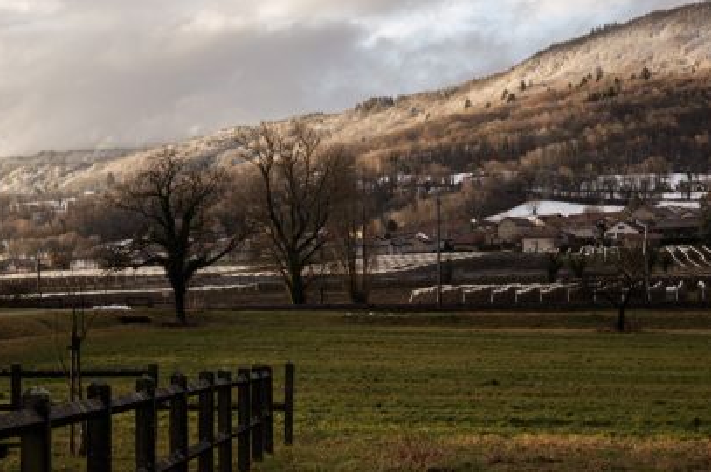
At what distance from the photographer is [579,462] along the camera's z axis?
14690 mm

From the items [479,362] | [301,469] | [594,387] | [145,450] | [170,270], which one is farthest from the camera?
[170,270]

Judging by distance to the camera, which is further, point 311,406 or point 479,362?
point 479,362

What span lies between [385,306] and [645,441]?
5088cm

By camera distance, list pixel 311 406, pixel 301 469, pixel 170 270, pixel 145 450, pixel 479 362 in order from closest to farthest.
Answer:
1. pixel 145 450
2. pixel 301 469
3. pixel 311 406
4. pixel 479 362
5. pixel 170 270

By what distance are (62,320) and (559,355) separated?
86.8ft

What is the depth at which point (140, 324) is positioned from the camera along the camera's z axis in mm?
59947

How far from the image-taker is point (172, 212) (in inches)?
2656

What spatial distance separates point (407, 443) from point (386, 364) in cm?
1849

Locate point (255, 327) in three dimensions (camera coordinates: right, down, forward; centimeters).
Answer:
(-521, 479, 5759)

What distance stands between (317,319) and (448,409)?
39.7m

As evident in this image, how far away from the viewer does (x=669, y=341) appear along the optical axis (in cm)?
4774

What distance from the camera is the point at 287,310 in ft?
226

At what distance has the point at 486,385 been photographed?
28.9 m

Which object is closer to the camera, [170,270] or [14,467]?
[14,467]

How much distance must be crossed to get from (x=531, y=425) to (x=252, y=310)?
48.9 m

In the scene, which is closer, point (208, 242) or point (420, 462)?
point (420, 462)

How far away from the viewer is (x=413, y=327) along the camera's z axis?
57750 millimetres

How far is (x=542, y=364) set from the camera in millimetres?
36203

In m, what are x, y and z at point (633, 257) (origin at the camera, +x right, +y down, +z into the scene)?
(19.11, 1.50, 77.00)

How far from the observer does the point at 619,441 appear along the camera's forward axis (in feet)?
59.4

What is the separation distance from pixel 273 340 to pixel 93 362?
44.0 feet

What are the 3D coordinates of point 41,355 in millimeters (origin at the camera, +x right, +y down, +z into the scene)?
(-11547, 4397, 40155)
